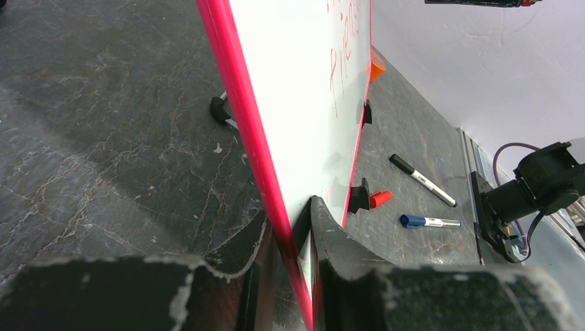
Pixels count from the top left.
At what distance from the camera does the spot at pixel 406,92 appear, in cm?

about 66.1 cm

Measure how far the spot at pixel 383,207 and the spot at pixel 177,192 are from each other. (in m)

about 0.229 m

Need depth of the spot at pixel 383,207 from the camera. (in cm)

about 34.0 cm

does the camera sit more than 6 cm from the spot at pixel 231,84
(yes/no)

yes

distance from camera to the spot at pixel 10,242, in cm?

about 13.5 cm

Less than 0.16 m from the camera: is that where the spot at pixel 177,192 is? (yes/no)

no

